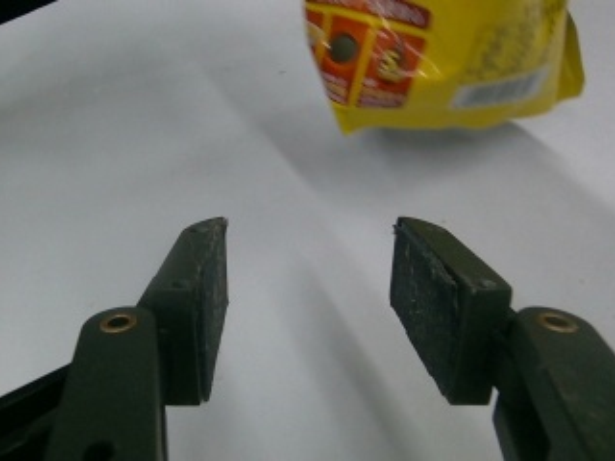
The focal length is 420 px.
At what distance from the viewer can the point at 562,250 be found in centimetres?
15.7

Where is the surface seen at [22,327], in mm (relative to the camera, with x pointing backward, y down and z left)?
(-167, 41, 120)

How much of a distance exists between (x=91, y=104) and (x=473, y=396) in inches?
10.21

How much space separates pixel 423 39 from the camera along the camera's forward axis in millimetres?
141

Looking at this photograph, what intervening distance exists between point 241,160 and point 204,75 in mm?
78

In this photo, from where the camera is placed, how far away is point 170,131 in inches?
8.79

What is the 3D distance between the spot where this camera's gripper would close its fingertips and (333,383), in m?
0.05

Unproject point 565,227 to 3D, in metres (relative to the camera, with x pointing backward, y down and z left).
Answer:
(-0.162, -0.001, -0.096)

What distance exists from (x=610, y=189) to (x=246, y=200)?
14.6cm

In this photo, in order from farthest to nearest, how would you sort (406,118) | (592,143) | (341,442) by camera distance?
(592,143) > (406,118) > (341,442)

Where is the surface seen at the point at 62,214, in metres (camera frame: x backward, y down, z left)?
(-0.200, -0.008, 0.123)

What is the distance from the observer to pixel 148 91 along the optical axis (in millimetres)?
246

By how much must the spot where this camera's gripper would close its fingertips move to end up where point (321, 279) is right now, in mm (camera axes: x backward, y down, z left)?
(-49, 12, -5)

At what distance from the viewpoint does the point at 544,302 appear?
14.6 centimetres

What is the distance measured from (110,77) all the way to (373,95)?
19.0 centimetres

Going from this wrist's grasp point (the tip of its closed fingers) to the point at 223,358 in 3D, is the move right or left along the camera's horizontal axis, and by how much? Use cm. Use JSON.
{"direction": "left", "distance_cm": 3.1}

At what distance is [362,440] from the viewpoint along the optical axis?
0.423 ft

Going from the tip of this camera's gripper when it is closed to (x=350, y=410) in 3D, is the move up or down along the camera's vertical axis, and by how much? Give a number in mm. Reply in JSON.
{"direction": "down", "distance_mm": 51}

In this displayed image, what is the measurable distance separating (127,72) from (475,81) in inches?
8.33

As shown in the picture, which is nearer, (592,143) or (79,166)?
(592,143)

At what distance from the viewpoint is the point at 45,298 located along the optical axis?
0.17m

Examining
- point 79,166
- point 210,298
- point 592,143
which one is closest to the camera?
point 210,298

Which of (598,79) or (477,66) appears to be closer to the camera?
(477,66)

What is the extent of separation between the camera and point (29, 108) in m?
0.25

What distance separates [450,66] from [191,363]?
127mm

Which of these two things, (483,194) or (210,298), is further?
(483,194)

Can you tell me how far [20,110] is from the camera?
25.4 centimetres
